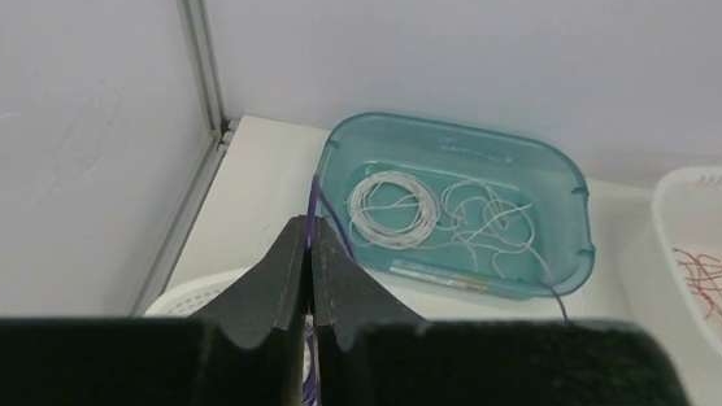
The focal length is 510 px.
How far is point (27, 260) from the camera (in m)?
0.492
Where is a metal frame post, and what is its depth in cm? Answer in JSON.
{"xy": [188, 17], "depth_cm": 72.0}
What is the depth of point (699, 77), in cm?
62.5
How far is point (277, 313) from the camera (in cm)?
7.8
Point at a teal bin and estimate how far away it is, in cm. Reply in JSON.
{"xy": [560, 190], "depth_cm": 72.6}
